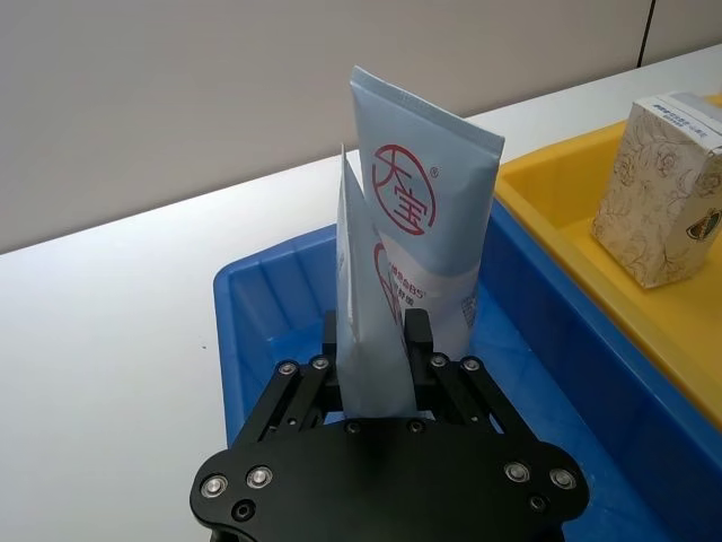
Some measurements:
- From this vantage point, how far off is the spot at pixel 298,165? Tell me briefly.
- The spot at pixel 298,165 sits 18.0in from the camera.
- From this vantage point, how far off is the spot at pixel 54,20? Tell me briefly.
- The spot at pixel 54,20 sits 12.8in from the camera.
- From this vantage point, how far off is the spot at pixel 697,303? Tell me briefly.
- The spot at pixel 697,303 sits 10.7in from the camera.
- From this vantage point, how far off is the spot at pixel 44,114? Tell me briefly.
- The spot at pixel 44,114 sits 14.2in from the camera.
